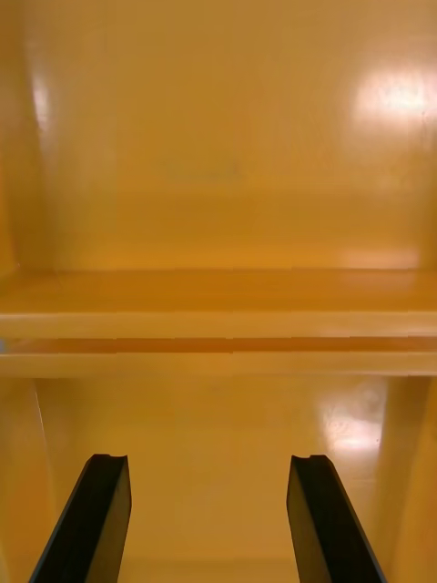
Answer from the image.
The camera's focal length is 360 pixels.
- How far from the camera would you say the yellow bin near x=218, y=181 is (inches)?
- 8.8 inches
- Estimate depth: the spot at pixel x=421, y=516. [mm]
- 292 millimeters
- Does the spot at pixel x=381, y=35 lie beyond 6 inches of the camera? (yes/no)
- yes
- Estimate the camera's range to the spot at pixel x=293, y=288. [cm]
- 21.2 centimeters
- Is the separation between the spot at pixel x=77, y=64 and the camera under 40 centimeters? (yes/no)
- yes
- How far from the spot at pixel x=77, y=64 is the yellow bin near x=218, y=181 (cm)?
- 10.4 centimeters
